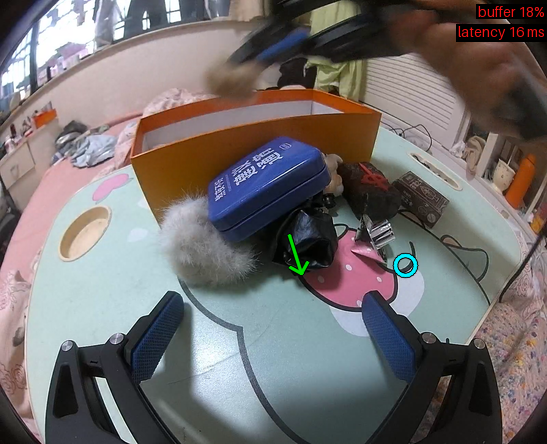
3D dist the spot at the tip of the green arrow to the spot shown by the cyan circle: 75 mm
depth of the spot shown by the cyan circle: 124 mm
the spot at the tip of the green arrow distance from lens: 122 mm
